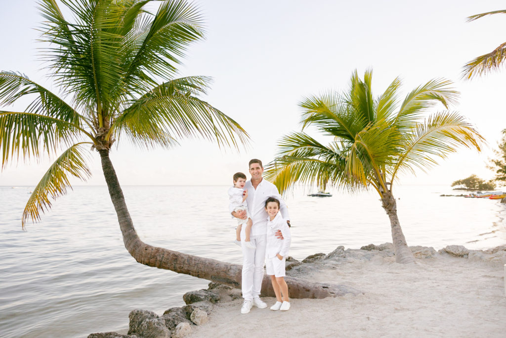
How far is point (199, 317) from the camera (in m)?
4.781
